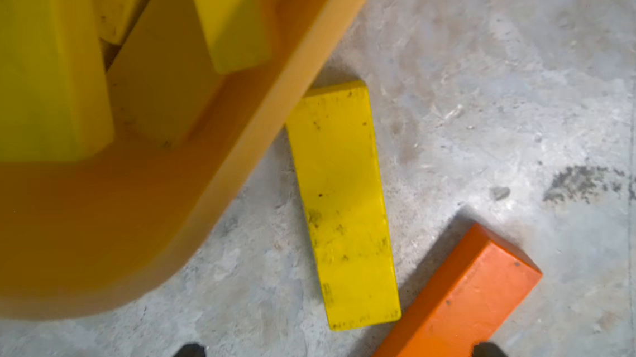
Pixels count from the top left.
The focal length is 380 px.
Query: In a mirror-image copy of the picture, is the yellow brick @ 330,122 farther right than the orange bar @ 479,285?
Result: yes
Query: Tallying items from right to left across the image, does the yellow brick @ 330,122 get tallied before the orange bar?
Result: no
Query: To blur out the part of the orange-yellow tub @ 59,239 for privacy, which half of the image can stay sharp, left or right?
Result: right
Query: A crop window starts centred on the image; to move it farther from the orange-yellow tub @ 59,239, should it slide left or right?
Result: right
